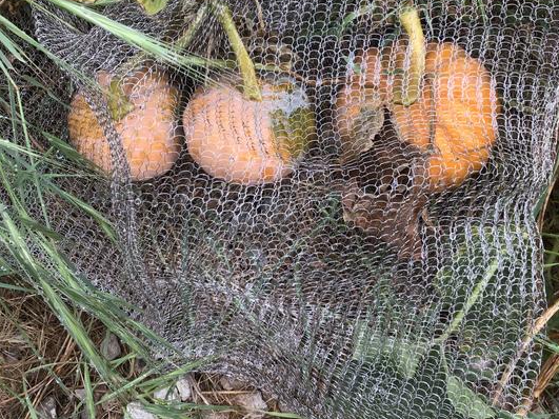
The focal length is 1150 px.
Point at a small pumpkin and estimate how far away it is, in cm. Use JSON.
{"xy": [423, 103], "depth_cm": 111.1}
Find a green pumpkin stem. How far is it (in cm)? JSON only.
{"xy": [414, 55], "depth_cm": 110.9}
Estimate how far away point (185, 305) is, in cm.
121.9
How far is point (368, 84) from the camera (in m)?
1.12
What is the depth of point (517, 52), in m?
1.12
